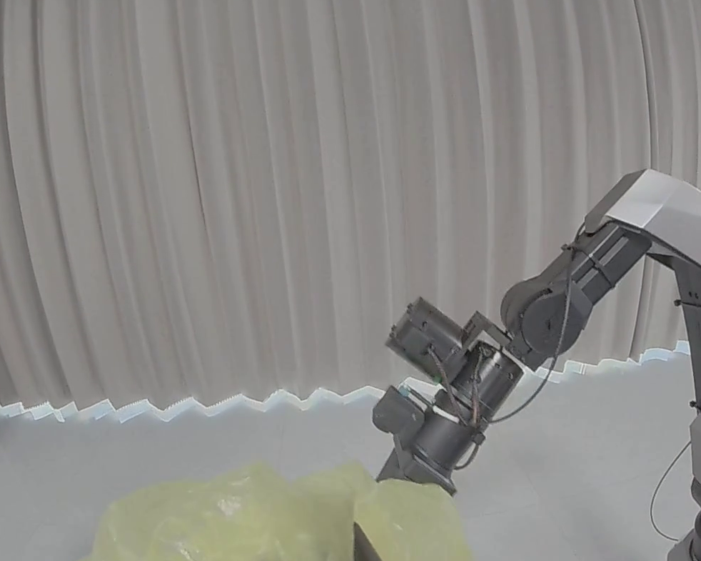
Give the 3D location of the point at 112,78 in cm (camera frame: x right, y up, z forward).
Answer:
(-88.3, 81.0, 117.1)

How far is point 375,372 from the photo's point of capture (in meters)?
1.52

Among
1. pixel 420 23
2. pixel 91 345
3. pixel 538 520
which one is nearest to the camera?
pixel 538 520

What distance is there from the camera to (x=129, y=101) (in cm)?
122.9

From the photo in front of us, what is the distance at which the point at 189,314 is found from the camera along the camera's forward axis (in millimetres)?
1371

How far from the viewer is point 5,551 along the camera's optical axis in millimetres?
642

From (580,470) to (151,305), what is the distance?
66.73 inches

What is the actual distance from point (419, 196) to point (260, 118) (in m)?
0.64

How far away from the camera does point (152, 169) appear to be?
1253 millimetres

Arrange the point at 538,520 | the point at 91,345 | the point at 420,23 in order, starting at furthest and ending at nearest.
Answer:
the point at 91,345, the point at 420,23, the point at 538,520

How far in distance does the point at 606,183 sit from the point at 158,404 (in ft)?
7.08

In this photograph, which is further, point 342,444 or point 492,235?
point 492,235

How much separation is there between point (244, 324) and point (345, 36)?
1135 mm

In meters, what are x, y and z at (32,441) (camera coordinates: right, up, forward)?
(-1.441, -0.696, 1.208)

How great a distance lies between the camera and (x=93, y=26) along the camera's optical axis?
1.08m

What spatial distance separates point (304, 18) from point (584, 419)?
5.928 feet

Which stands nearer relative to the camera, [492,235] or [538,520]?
[538,520]

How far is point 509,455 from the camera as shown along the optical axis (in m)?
1.13

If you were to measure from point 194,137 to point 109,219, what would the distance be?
1.532ft

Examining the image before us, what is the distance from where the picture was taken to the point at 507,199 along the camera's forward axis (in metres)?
1.39

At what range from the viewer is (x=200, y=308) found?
1394 millimetres

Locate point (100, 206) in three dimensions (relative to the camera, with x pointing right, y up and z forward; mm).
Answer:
(-1002, 327, 1302)

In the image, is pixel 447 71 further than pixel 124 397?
No
